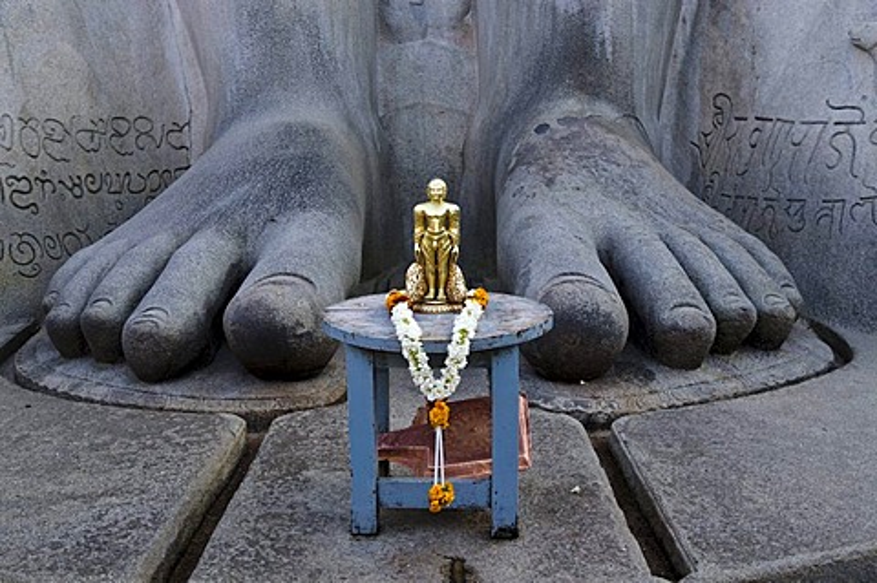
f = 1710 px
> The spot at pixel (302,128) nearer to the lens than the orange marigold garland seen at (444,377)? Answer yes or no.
no
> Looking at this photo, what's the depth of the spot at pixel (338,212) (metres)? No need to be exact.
In this image, the depth of the spot at pixel (338,212) is roughly 7.0m.
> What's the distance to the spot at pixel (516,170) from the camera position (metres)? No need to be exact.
The camera is separated from the spot at pixel (516,170) by 7.4m.
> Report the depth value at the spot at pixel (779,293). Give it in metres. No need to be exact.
The range from the camera to the spot at pixel (779,293) is 6.7m.
